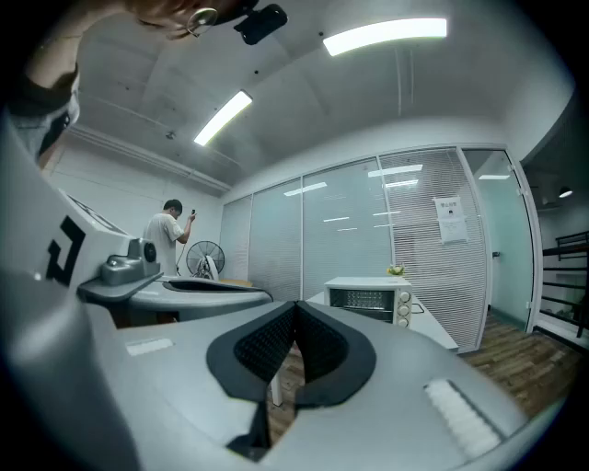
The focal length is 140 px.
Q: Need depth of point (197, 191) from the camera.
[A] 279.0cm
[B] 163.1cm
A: [A]
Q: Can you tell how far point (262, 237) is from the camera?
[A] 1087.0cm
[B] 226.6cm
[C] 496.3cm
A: [B]
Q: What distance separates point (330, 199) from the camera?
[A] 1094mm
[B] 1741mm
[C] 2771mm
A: [B]
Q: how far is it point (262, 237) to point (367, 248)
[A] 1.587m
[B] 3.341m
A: [A]
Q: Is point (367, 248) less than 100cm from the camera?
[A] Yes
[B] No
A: [B]
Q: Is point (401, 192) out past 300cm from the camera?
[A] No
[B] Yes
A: [A]
